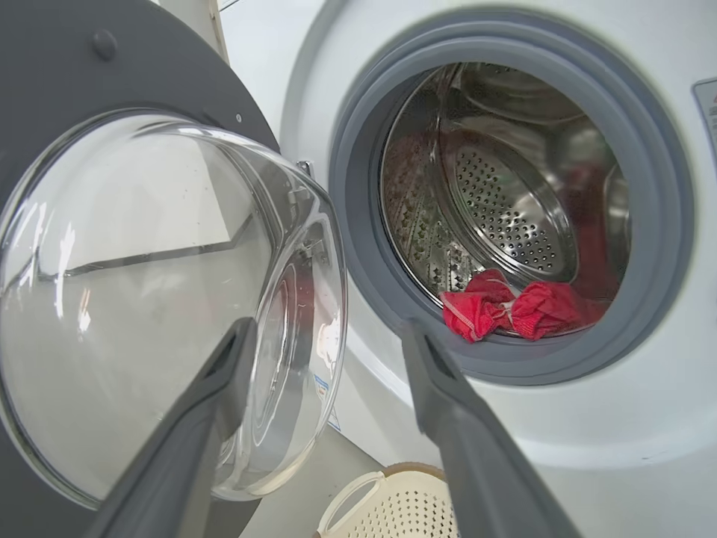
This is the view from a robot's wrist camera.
Q1. Tell me the distance from the camera to the point at 241,107. Tell me briefly.
A1. 36 centimetres, roughly.

Q2. Tell me the distance from the camera to the point at 57,162. Tell me briefly.
A2. 18 centimetres, roughly.

Q3. Tell me the distance from the camera to the point at 55,376. Tell me briefly.
A3. 17 centimetres, roughly.

Q4. Tell me the distance from the camera to the point at 105,471. Tell me briefly.
A4. 19 centimetres, roughly.

Q5. Tell me the distance from the camera to the point at 18,230. Tell me briefly.
A5. 16 centimetres, roughly.

Q6. Tell me the distance from the camera to the point at 608,19. Tell me briefly.
A6. 23 centimetres, roughly.

Q7. Need depth of the point at 637,91 from the camera. Tell me briefly.
A7. Depth: 24 centimetres.

